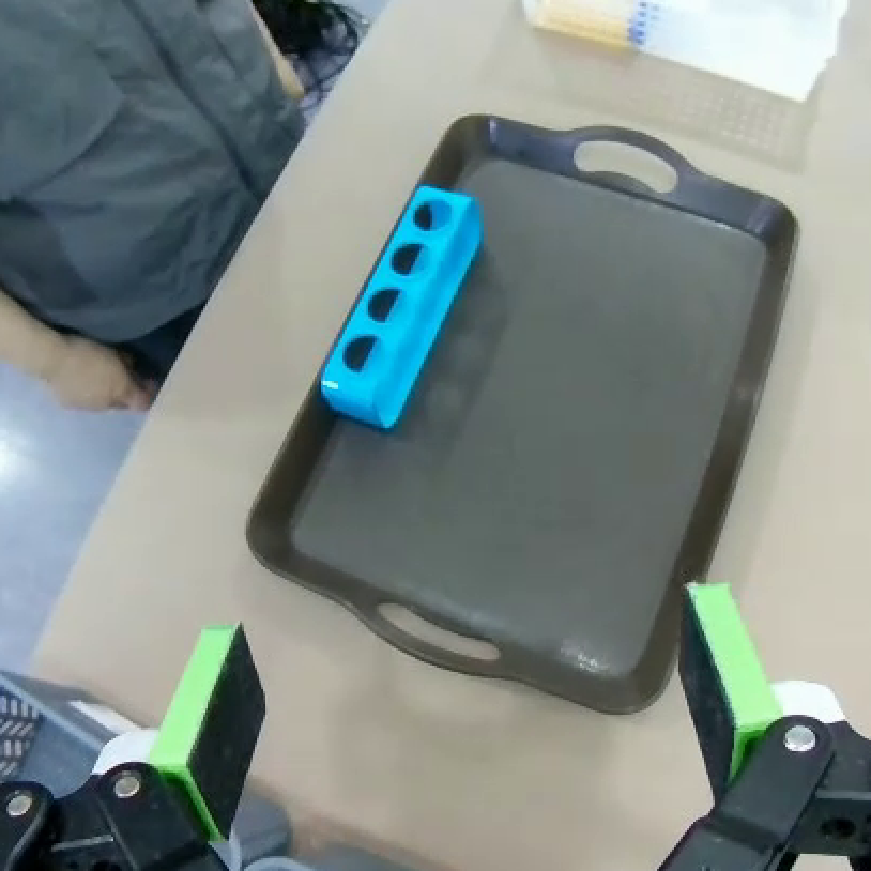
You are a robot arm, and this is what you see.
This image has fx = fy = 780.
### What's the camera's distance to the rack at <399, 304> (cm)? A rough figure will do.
51cm

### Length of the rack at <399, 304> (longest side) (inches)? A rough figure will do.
7in

